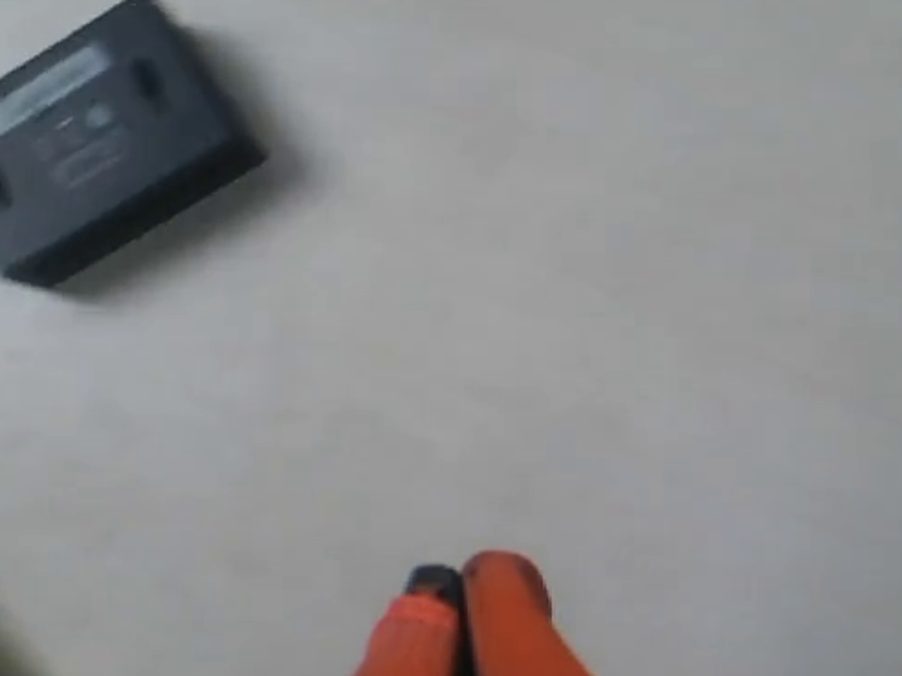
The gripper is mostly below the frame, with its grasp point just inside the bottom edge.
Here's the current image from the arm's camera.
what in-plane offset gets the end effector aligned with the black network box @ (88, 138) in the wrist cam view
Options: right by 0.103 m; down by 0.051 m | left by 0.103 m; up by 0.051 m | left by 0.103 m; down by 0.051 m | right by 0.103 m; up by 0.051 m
left by 0.103 m; up by 0.051 m
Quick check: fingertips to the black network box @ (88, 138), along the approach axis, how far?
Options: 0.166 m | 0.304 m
0.166 m
